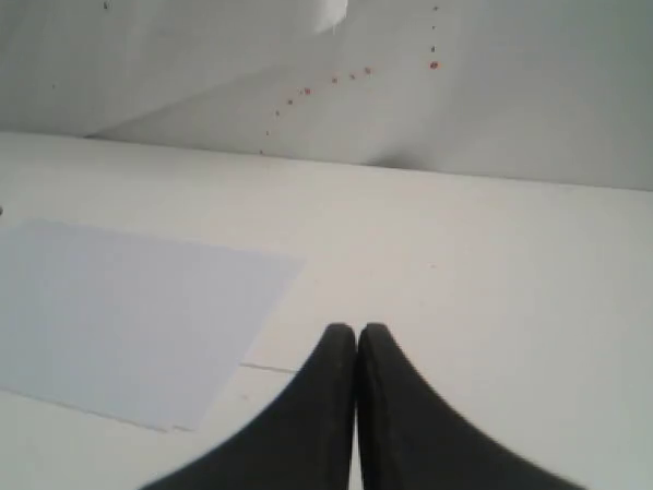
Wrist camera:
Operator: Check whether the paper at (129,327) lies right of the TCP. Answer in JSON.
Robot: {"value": false}
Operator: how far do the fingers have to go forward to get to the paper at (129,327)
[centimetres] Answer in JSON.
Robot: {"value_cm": 27.4}
